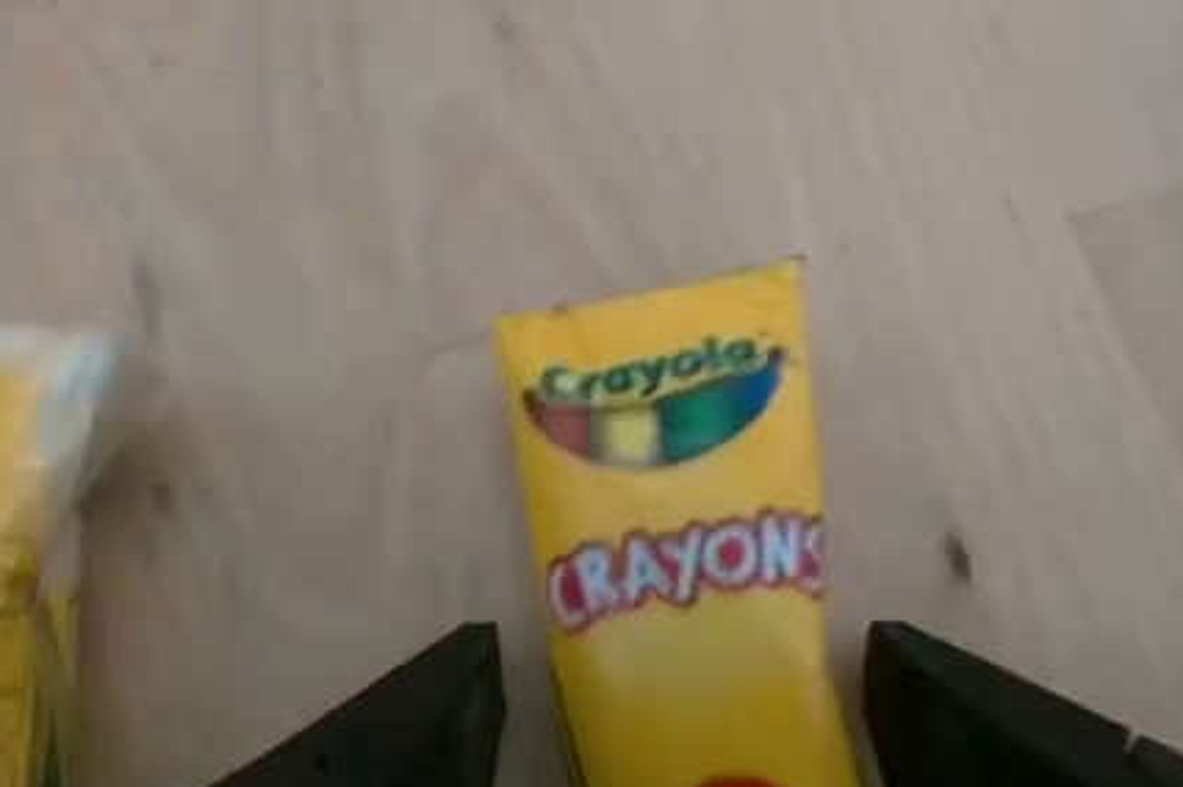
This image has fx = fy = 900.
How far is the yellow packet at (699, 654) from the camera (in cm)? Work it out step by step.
True size ≈ 2.7 cm
Endpoints: (557, 680), (821, 633)
Size in pixels = √((821 - 557)² + (680 - 633)²) = 268 px
Distance from the camera = focal length · true size / size in pixels = 900 · 2.7 / 268 = 9.1 cm
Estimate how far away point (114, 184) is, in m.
0.111
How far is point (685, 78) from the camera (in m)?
0.121
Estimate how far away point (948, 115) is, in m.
0.123
